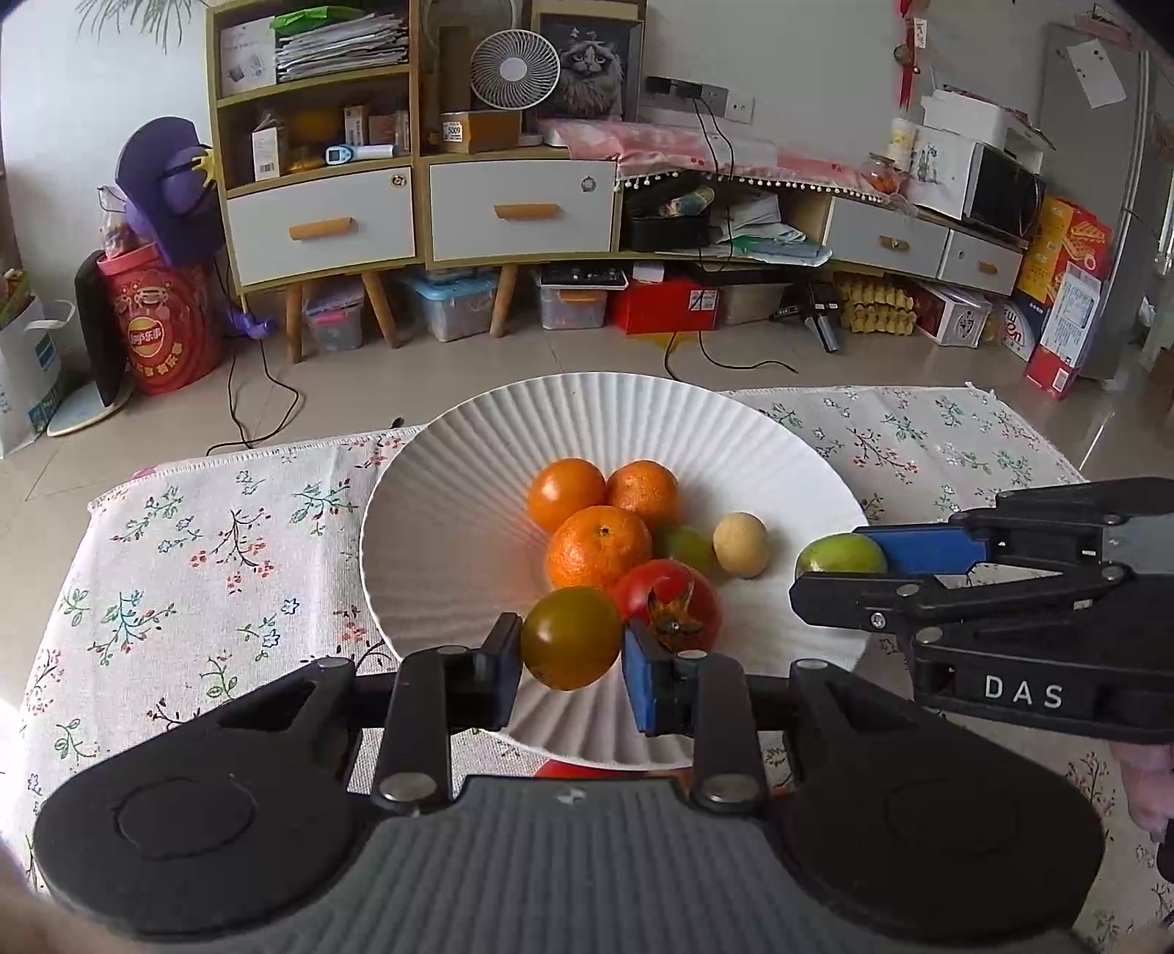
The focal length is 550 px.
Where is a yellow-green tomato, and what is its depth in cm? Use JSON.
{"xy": [571, 636], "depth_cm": 14.2}
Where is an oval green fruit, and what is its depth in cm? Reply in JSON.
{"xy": [839, 555], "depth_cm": 16.9}
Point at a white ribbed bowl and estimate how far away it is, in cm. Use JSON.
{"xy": [469, 469], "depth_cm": 25.1}
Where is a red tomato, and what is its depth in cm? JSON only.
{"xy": [671, 598], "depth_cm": 17.1}
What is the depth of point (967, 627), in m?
0.099
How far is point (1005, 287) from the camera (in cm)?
131.0
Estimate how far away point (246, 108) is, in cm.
69.0
